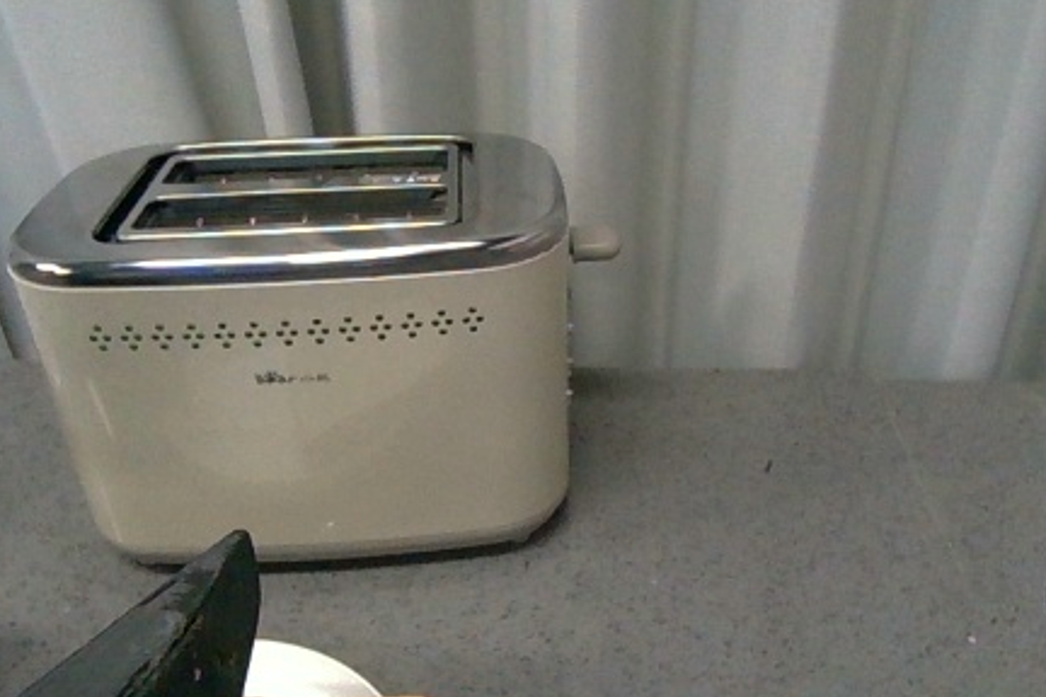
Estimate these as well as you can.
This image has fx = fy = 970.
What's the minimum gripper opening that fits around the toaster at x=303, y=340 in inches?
9.4 in, roughly.
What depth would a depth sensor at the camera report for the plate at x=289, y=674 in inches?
It's about 16.9 in away.
